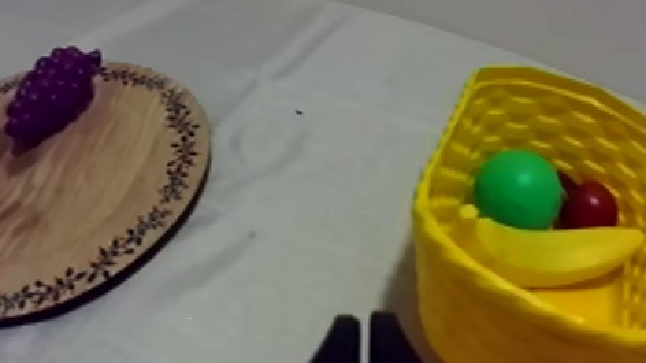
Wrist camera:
Would a small pan to the left move the banana closer to the edge of the picture? Answer: yes
Suppose the banana gets flicked horizontally so it leaves the picture as soon as possible. Does it go left or right? Answer: right
